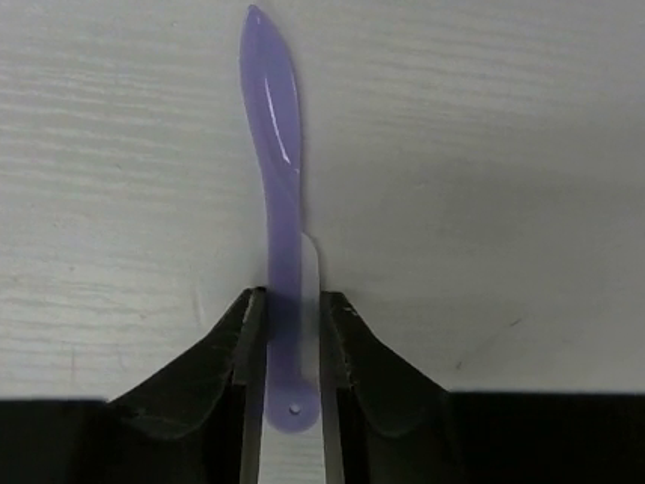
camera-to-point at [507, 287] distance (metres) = 0.155
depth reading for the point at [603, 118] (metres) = 0.143
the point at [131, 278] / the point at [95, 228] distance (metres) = 0.015
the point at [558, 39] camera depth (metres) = 0.137
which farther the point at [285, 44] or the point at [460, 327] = point at [460, 327]
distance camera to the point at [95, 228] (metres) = 0.143
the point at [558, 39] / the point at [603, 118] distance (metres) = 0.022
